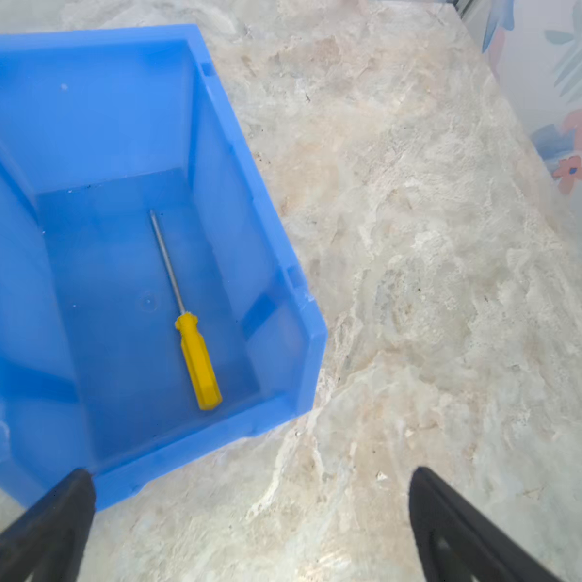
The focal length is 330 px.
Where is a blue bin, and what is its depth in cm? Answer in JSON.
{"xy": [82, 130], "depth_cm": 23.9}
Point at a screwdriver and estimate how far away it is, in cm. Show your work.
Pixel: (186, 324)
Edge pixels: (153, 210), (212, 408)
Apparent size = sqrt((212 - 153)^2 + (408 - 210)^2) = 207 px
Actual size ≈ 16.6 cm
Depth = focal length * actual size / apparent size = 330 * 16.6 / 207 = 26.5 cm
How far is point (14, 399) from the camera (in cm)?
13.9
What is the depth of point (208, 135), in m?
0.221
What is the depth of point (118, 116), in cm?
24.0
